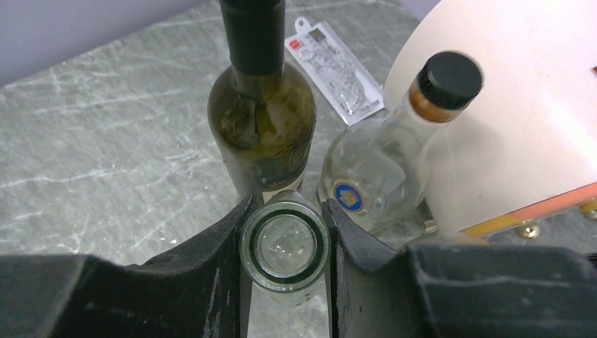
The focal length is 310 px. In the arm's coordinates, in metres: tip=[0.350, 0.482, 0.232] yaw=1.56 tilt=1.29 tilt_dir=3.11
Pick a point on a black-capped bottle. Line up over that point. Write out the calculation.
Black-capped bottle: at (372, 175)
Where the gripper would land: (284, 261)
Gap right in the picture ≈ 0.059 m
Gap up in the picture ≈ 0.040 m
Picture right, in the arm's axes = (cos(yaw), sin(yaw)) = (cos(1.56), sin(1.56)) = (0.011, 1.000)
Picture up, in the arm's axes = (-sin(yaw), cos(yaw)) = (-1.000, 0.011)
Move = gap right · picture right + gap up · picture up = 0.059 · (0.011, 1.000) + 0.040 · (-1.000, 0.011) = (-0.039, 0.059) m
Goal = tip + move = (0.350, 0.482) + (-0.039, 0.059) = (0.311, 0.541) m
Length of the move = √((-0.039)² + 0.059²) = 0.071 m
Lined up before the move (within 0.02 m)? 0.071 ≥ 0.02, so no
